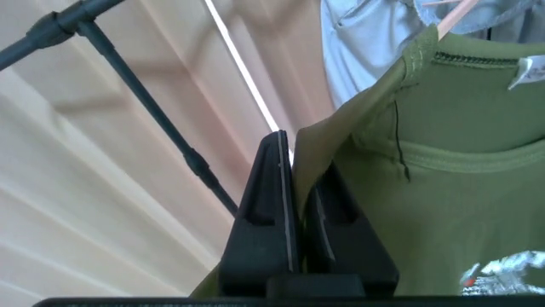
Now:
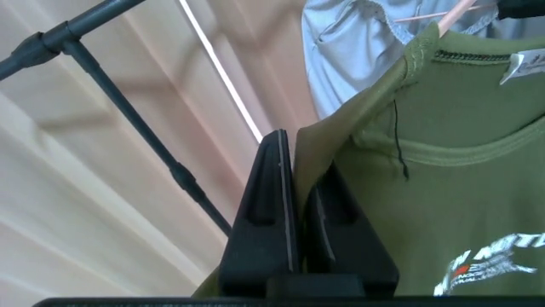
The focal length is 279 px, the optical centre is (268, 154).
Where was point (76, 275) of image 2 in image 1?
[91, 254]
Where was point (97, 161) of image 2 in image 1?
[111, 144]
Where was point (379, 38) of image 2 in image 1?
[403, 23]
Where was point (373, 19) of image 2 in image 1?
[398, 2]
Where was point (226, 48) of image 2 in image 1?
[241, 30]
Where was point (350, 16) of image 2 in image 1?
[372, 0]
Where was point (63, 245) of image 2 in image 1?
[78, 225]
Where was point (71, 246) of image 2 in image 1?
[87, 226]
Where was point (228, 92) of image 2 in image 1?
[242, 77]
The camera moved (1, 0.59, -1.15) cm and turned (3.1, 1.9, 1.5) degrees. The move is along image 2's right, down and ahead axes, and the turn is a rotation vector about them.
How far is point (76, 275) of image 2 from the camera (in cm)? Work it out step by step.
Match in image 1: (91, 254)
Lens distortion: small
With the camera's turn undone = (91, 254) rotated by (-3.1, -1.9, -1.5) degrees = (77, 279)
Shift in y = 279 - 275 = 4 px, too small to triangulate
Depth by eye ≈ 90.9 cm
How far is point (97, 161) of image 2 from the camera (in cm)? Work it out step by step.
Match in image 1: (111, 144)
Lens distortion: small
With the camera's turn undone = (111, 144) rotated by (-3.1, -1.9, -1.5) degrees = (99, 163)
Shift in x = 99 - 97 = 2 px, too small to triangulate
Depth by eye ≈ 73.8 cm
